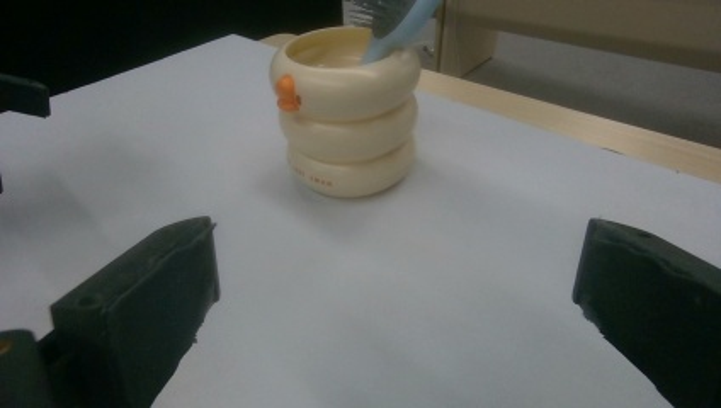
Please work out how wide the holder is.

Around 9.5 cm.

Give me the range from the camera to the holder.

Around 23.0 cm.

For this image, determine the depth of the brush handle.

Around 21.9 cm.

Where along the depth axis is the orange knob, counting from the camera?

Around 22.9 cm.

